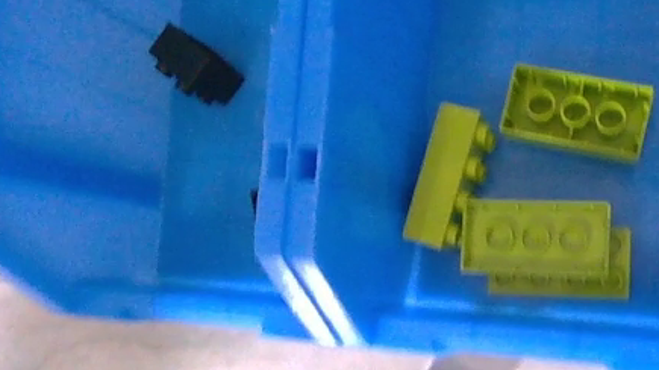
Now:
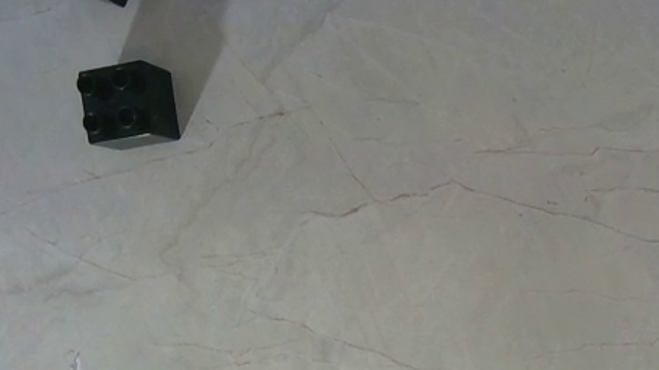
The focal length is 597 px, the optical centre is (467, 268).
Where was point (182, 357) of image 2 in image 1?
out of view
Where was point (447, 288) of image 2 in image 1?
out of view
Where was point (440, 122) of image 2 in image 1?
out of view
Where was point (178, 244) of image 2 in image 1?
out of view
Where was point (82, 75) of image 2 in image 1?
out of view
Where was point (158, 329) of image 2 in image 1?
out of view
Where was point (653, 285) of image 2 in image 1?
out of view
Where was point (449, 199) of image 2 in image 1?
out of view
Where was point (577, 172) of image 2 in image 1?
out of view
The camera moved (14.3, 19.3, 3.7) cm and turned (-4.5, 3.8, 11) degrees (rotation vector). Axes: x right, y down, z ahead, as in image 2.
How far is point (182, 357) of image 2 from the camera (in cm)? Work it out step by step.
In image 1: out of view, so can't triangulate
Depth by eye: about 27.8 cm
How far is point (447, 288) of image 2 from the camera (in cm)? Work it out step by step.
In image 1: out of view, so can't triangulate
Depth by eye: about 25.9 cm
